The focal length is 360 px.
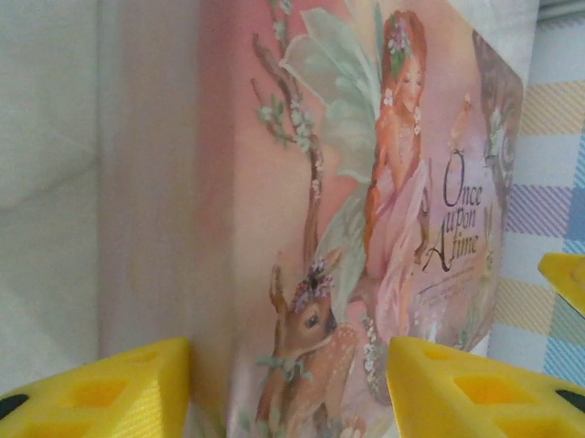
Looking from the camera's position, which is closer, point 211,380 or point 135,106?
point 211,380

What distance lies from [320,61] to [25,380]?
0.147 metres

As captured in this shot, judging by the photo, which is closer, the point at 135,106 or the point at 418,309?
the point at 135,106

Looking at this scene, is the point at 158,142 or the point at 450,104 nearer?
the point at 158,142

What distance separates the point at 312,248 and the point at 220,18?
0.060m

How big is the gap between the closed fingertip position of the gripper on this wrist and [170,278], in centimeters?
3.8

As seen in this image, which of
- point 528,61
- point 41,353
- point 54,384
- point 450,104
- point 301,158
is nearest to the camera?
point 54,384

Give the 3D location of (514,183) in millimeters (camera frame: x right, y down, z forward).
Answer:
(416, -67, 652)

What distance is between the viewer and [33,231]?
0.403 ft

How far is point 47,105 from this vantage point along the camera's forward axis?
121 mm

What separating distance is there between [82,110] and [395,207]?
0.389 feet

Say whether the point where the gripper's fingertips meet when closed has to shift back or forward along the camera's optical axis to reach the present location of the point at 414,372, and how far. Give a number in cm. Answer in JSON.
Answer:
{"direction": "back", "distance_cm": 1.7}

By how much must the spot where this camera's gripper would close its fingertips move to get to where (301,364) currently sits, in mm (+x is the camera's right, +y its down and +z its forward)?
(3, 5, 7)

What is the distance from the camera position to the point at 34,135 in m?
0.119

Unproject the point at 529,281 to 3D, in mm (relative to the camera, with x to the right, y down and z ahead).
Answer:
(437, 111, 641)

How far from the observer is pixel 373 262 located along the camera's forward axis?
124mm

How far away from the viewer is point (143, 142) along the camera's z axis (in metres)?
0.105

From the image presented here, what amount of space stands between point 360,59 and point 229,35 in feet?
0.147

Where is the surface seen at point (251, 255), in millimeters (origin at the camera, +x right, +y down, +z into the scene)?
(-8, 8, 84)

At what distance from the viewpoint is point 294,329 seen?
9.6 cm

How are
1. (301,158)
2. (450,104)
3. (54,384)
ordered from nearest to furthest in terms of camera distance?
(54,384) < (301,158) < (450,104)

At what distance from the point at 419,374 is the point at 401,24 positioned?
108 millimetres

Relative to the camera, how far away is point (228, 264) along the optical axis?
0.268 ft

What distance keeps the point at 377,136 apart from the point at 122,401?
98mm

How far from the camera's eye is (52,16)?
0.119m

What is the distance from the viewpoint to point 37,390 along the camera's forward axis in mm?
65

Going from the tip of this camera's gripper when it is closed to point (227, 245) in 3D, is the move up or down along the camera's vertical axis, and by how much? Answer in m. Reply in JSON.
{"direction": "up", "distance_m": 0.029}
